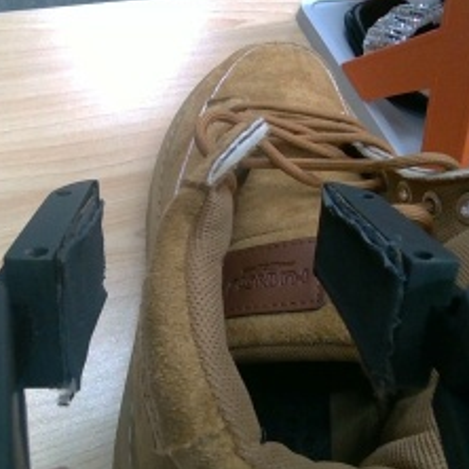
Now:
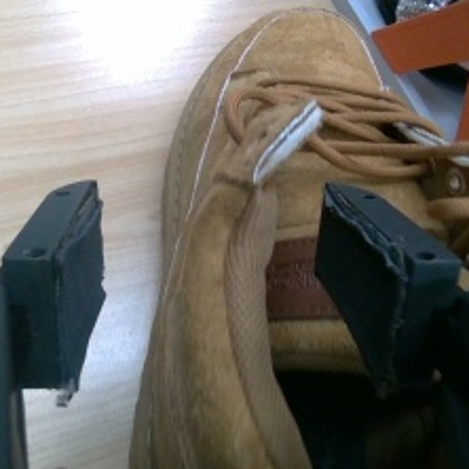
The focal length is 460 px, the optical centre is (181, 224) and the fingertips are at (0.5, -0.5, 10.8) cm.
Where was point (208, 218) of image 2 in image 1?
[171, 216]
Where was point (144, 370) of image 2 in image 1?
[128, 374]
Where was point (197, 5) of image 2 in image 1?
[181, 40]
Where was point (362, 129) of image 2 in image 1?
[323, 148]
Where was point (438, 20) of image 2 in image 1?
[398, 52]
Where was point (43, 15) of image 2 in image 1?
[38, 49]
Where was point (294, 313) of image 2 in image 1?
[258, 309]
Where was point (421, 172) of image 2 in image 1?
[376, 185]
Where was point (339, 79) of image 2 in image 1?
[304, 104]
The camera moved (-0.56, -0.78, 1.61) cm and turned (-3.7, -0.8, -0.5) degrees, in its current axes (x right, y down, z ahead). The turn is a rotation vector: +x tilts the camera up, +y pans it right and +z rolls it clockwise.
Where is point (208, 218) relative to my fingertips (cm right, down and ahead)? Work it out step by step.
Match in image 1: (171, 216)
Lens distortion: small
Corrected for the turn = (171, 216) rotated by (3.7, 0.8, 0.5) degrees = (178, 186)
Disparity in y = 186 - 218 = -32 px
Pixels from centre = 186 - 224 = -38 px
Depth = (focal length * move down - pixels from centre * move ahead) / disparity = (460 * (-0.78) - (-38) * 1.61) / (-32) = (-358.8 - (-61.18)) / (-32) = -297.62 / (-32) = 9.3 cm
Right of the camera = (x - centre x) * depth / focal length = (208 - 181) * 9.3 / 460 = 0.5 cm
Down from the camera = (y - centre y) * depth / focal length = (218 - 224) * 9.3 / 460 = -0.1 cm
From the fingertips = (right, down, depth) - fingertips = (0.5, -0.1, 9.3) - (0.5, -0.5, 10.8) = (0.0, 0.4, -1.5) cm
Between the fingers? yes
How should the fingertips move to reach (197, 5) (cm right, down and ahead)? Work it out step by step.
Match in image 1: (181, 40)
Lens distortion: small
Corrected for the turn = (181, 40) rotated by (3.7, 0.8, 0.5) degrees = (189, 5)
Disparity in x = 189 - 197 = -8 px, too small to triangulate
Depth by eye ≈ 32.2 cm
Right of the camera = (x - centre x) * depth / focal length = (197 - 181) * 32.2 / 460 = 1.1 cm
Down from the camera = (y - centre y) * depth / focal length = (5 - 224) * 32.2 / 460 = -15.3 cm
From the fingertips = (right, down, depth) - fingertips = (1.1, -15.3, 32.2) - (0.5, -0.5, 10.8) = (0.6, -14.8, 21.4) cm
Between the fingers? no
